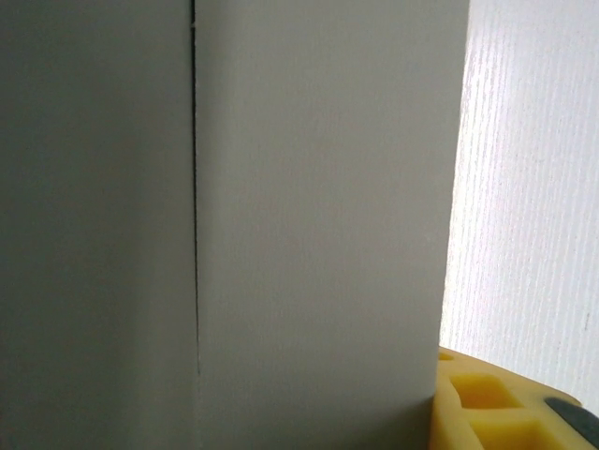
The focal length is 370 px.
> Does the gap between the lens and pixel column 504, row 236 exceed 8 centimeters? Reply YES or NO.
YES
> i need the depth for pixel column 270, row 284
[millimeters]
I'd estimate 53 millimeters.
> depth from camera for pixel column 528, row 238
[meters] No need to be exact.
It's 0.17 meters away.
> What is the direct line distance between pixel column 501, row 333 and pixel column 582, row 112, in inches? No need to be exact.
Close to 4 inches.
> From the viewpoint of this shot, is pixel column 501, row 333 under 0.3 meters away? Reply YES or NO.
YES
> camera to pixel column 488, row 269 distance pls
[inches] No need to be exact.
Close to 7 inches.
